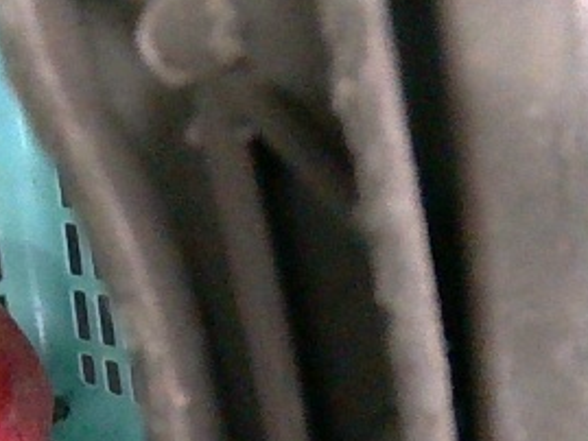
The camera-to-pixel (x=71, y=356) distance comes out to 33 cm.
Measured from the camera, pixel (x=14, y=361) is 27 cm away.
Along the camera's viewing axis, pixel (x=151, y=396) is 8 cm out.
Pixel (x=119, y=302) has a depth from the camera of 8 cm.
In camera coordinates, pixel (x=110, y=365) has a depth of 32 cm.
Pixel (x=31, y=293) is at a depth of 33 cm.
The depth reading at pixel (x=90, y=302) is 33 cm.
